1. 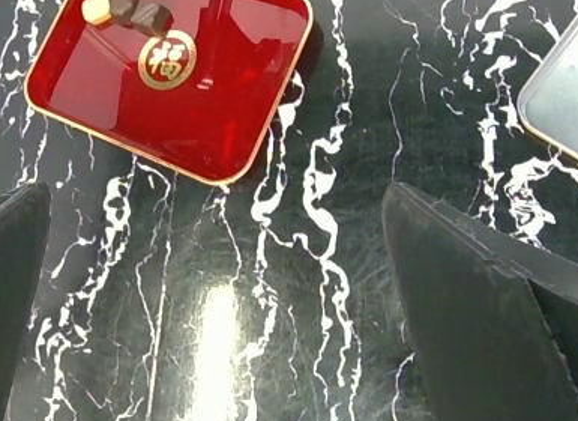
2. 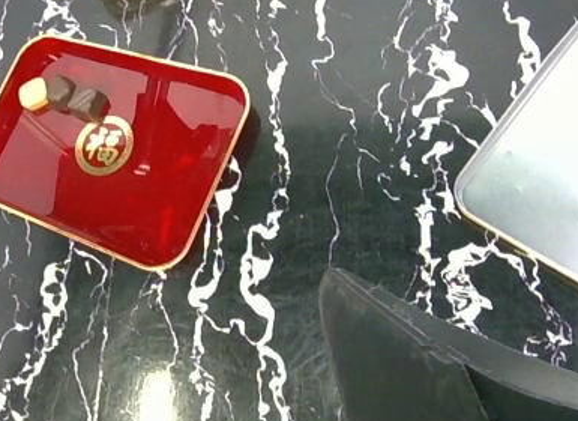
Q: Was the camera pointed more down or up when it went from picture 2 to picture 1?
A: Down.
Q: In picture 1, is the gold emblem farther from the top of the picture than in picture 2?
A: No.
